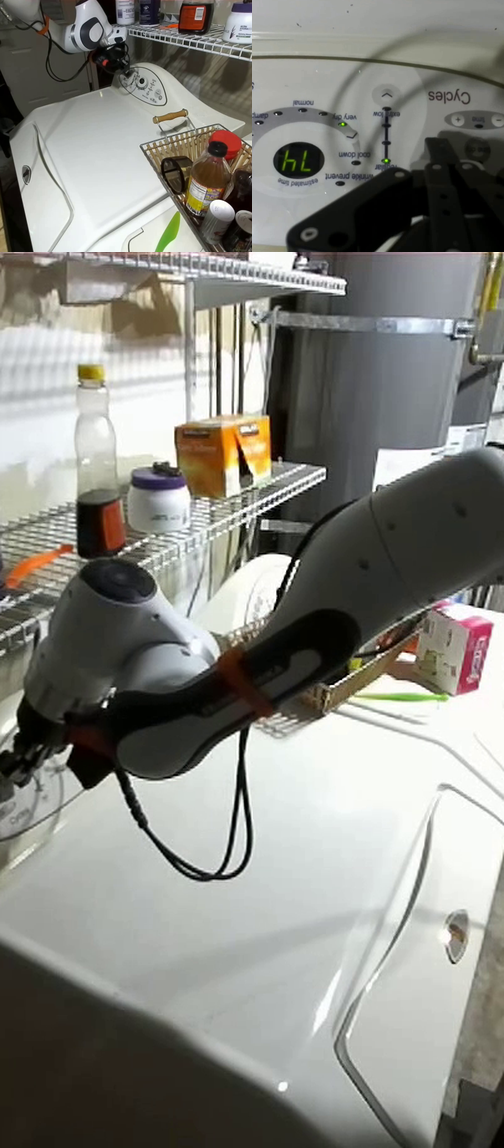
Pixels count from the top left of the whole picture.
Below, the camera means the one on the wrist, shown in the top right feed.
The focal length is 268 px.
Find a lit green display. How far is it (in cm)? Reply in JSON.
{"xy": [298, 159], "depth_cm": 18.3}
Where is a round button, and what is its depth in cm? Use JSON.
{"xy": [477, 150], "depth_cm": 18.8}
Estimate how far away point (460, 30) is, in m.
0.212
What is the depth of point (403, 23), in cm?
20.8
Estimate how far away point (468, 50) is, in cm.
21.1
